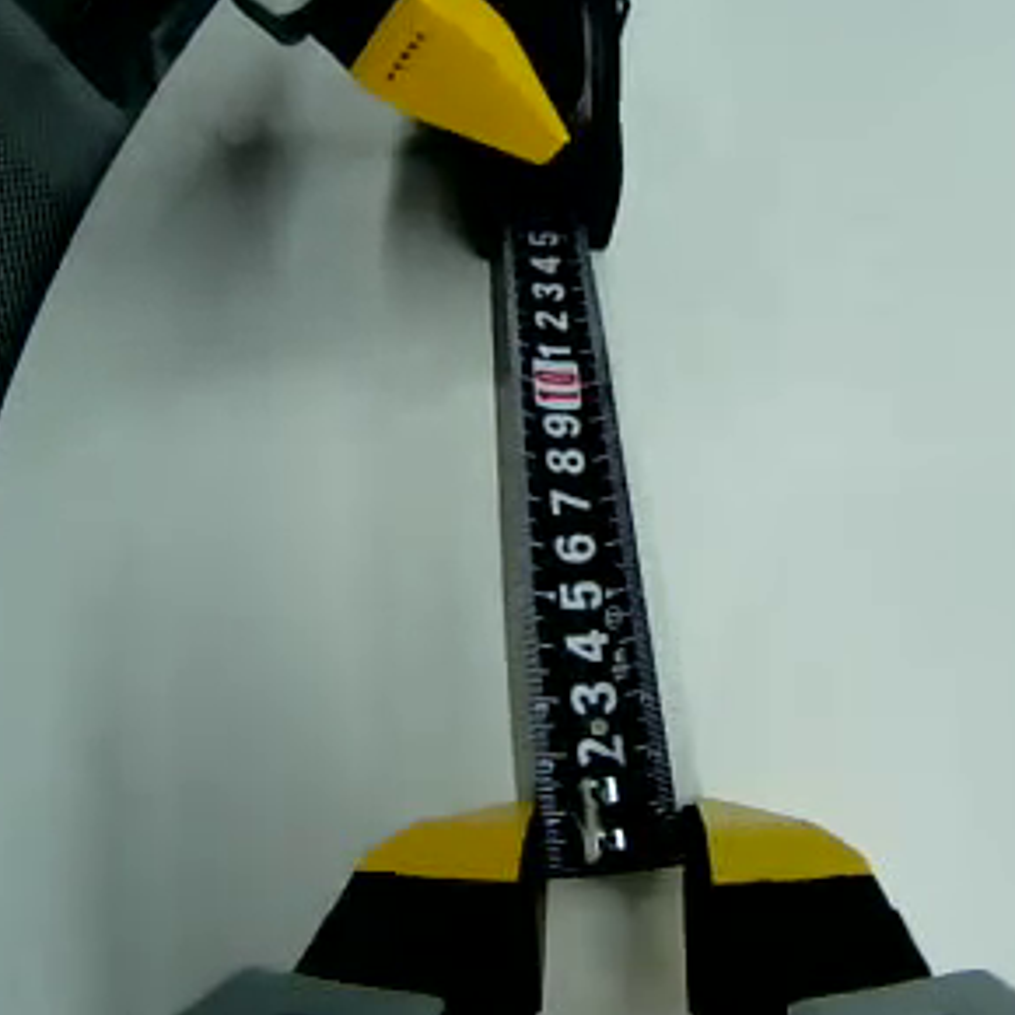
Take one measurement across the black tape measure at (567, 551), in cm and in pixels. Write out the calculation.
Real size ≈ 2.2 cm
Edge pixels: (513, 559), (631, 542)
Size in pixels = √((631 − 513)² + (559 − 542)²) = 119 px
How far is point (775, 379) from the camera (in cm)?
17.5
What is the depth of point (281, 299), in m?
0.194
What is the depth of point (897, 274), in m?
0.193
